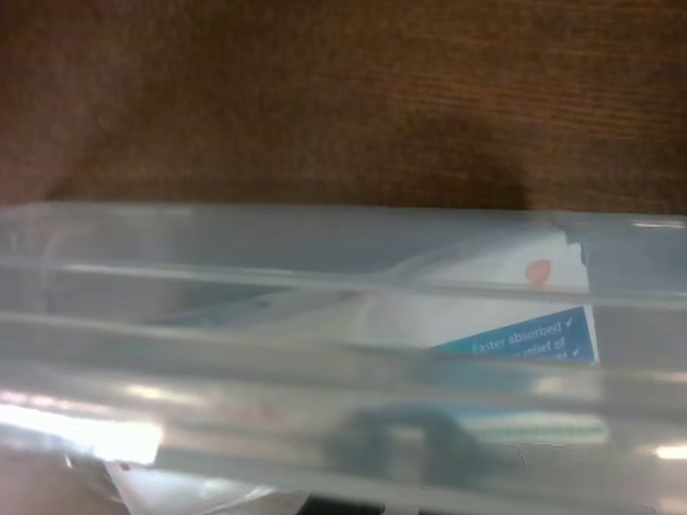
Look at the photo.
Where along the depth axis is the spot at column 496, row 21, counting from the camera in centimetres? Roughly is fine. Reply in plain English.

The spot at column 496, row 21 sits about 11 cm away.

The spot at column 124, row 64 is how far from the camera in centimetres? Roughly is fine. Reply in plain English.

It's about 13 cm away.

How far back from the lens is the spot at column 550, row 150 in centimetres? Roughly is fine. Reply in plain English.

11 cm.

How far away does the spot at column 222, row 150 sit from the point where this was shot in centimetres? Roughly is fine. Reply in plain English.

Maybe 13 cm.

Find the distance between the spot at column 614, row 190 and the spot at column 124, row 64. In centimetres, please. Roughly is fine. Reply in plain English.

13 cm

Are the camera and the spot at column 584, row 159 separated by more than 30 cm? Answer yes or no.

No.

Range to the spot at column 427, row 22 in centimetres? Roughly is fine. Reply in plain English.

It's roughly 11 cm from the lens.

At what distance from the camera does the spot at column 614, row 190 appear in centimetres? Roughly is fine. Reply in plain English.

Its depth is about 11 cm.

